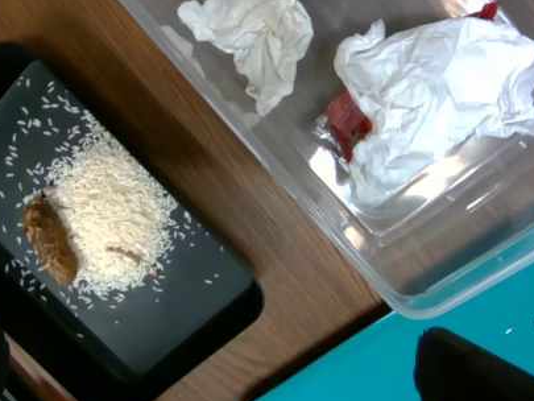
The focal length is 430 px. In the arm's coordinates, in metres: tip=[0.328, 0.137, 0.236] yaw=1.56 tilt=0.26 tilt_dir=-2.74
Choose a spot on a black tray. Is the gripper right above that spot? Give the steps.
Black tray: pixel (116, 362)
Where the gripper would land: (247, 169)
Offset right in the picture ≈ -0.111 m
Offset up in the picture ≈ -0.179 m
Picture right, in the arm's axes = (cos(yaw), sin(yaw)) = (cos(1.56), sin(1.56)) = (0.011, 1.000)
Picture up, in the arm's axes = (-sin(yaw), cos(yaw)) = (-1.000, 0.011)
Move = offset right · picture right + offset up · picture up = -0.111 · (0.011, 1.000) + (-0.179) · (-1.000, 0.011) = (0.178, -0.113) m
Target = tip + move = (0.328, 0.137) + (0.178, -0.113) = (0.506, 0.024) m
Distance to move = √(0.178² + (-0.113)²) = 0.211 m
Lined up (within 0.02 m)? 0.211 ≥ 0.02, so no
